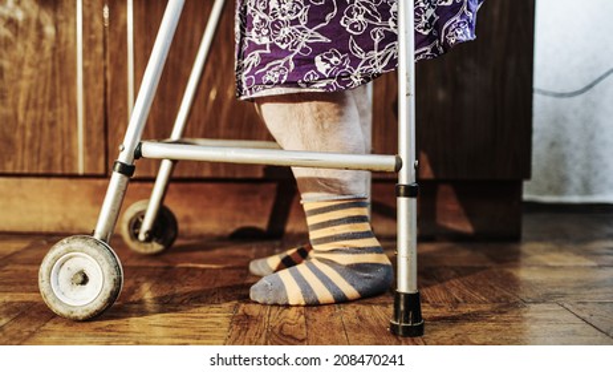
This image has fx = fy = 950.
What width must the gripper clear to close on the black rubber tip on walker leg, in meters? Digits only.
0.04
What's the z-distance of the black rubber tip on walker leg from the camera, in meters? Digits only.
1.37
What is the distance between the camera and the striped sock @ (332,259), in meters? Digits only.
1.58
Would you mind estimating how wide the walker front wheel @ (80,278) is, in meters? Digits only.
0.13
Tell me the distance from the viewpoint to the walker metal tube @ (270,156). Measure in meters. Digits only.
1.40
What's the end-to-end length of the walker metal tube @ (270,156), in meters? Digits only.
0.38
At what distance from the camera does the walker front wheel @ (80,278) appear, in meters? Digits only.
1.42
